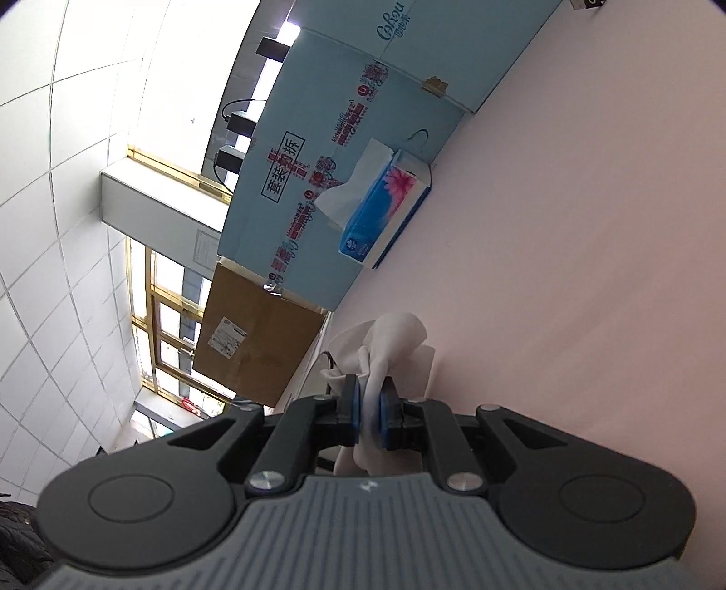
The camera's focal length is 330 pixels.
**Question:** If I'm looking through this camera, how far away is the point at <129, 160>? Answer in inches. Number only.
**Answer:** 88.8

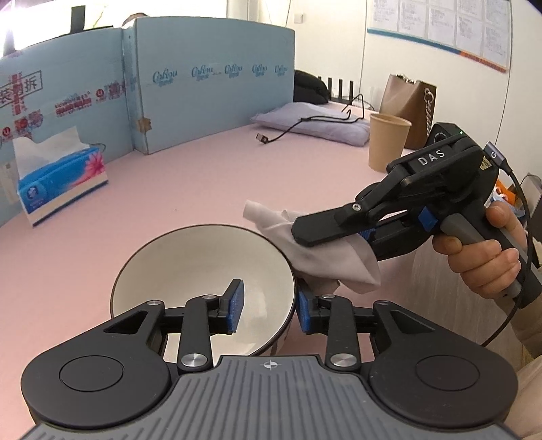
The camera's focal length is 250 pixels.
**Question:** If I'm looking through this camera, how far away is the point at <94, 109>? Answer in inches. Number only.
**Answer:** 14.0

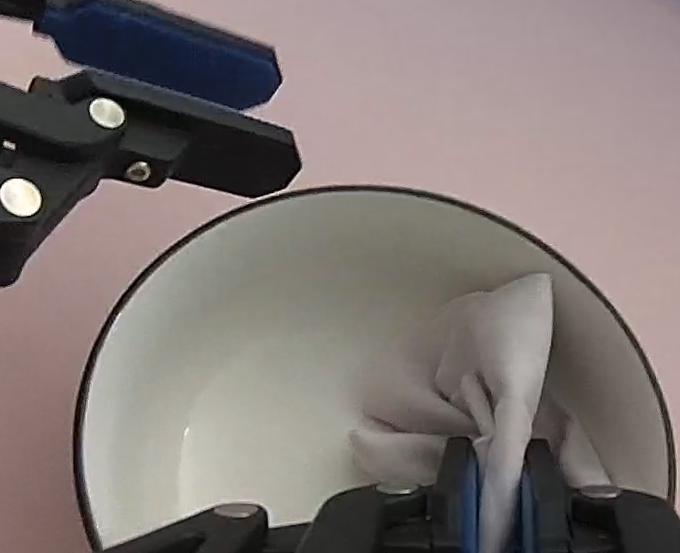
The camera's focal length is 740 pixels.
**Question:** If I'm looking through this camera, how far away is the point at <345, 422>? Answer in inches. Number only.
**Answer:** 6.0

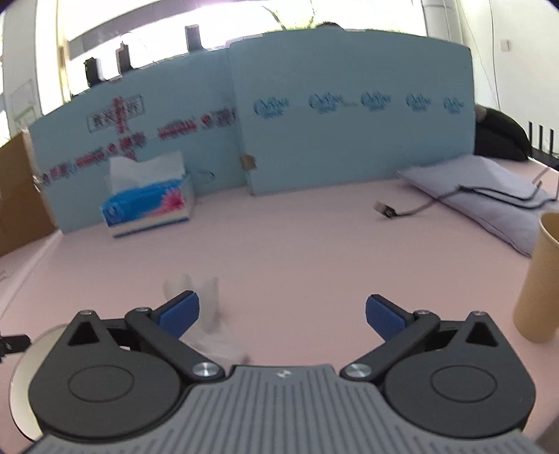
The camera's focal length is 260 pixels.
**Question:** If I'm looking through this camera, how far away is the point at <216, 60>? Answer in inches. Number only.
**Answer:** 15.1

